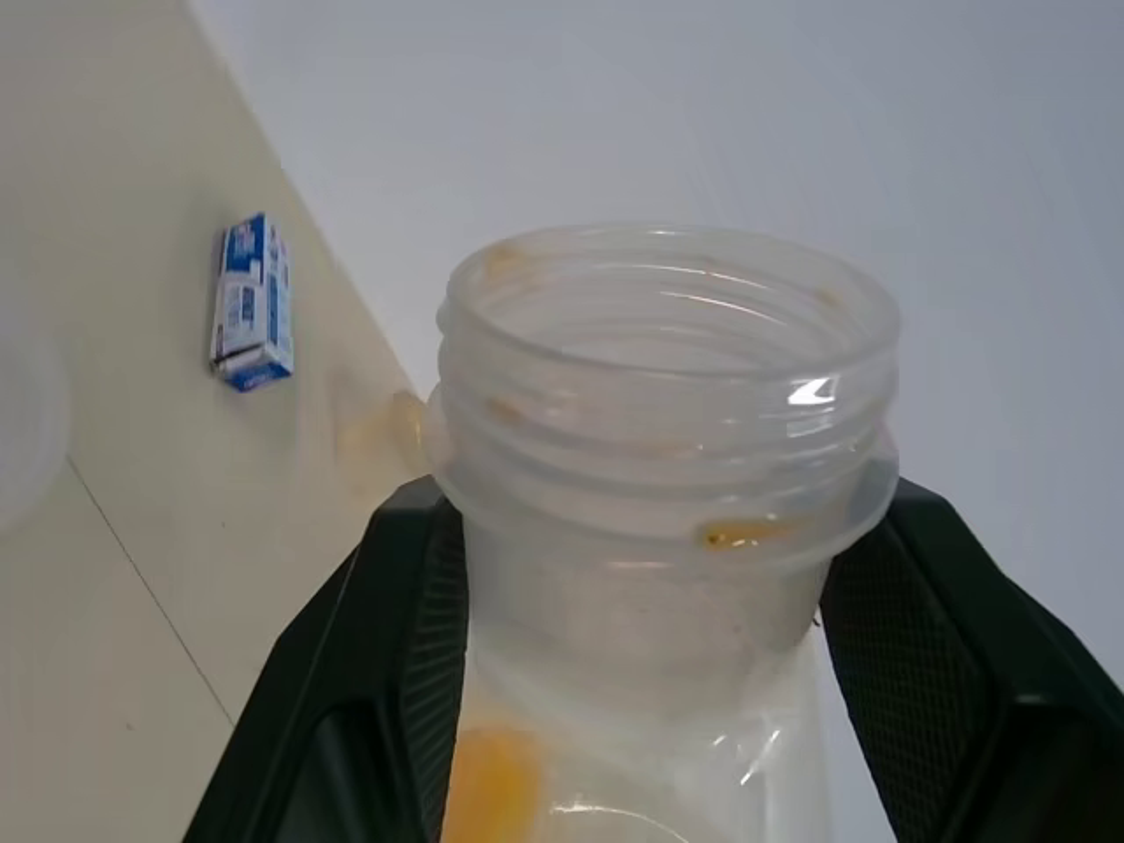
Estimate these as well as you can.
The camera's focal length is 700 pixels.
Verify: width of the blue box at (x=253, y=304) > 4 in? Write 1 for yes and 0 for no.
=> 0
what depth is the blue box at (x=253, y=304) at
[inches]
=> 17.2 in.
